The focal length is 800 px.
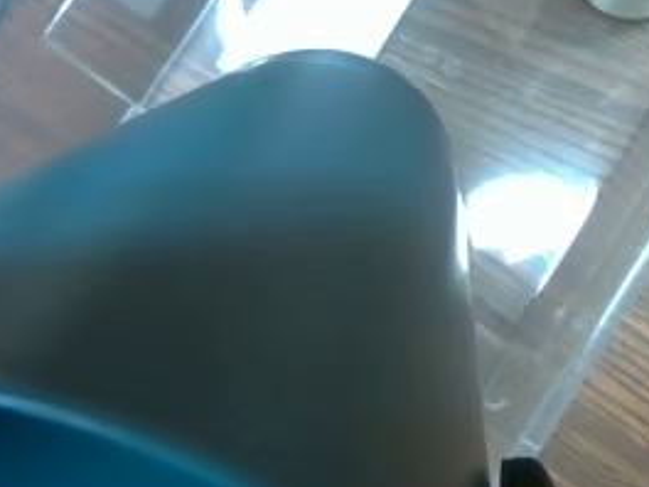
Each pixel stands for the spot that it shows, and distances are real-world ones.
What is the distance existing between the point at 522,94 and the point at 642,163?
0.075m

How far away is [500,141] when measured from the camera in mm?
417

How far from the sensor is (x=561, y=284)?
16.09 inches

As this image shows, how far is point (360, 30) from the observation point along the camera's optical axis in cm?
43.4

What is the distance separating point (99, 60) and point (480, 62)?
0.211 m

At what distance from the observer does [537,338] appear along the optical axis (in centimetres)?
41.0

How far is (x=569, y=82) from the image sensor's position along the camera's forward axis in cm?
41.1

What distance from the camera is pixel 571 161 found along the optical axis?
16.13 inches

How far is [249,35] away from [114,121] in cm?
8.6

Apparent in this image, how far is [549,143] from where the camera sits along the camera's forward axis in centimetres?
41.2

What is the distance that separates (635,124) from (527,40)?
7.4 centimetres

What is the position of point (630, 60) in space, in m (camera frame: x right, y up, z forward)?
(0.164, 0.099, 0.405)

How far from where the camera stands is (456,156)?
42.2 cm

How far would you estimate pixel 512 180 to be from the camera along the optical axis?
1.363 ft

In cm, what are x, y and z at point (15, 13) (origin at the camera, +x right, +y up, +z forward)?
(-12.2, 9.4, 34.7)

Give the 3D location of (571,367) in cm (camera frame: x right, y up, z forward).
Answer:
(8.9, -4.5, 27.9)
